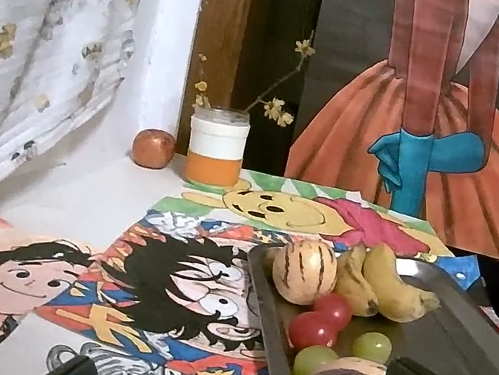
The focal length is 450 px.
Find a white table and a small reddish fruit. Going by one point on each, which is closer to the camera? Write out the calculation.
White table: pixel (92, 189), depth ≈ 51.7 cm
Small reddish fruit: pixel (152, 146), depth ≈ 63.9 cm
Compare the depths: 51.7 < 63.9
Answer: white table
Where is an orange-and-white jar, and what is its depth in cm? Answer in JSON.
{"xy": [217, 146], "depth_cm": 59.8}
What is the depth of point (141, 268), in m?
0.354
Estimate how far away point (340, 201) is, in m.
0.661
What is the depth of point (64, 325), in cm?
25.0
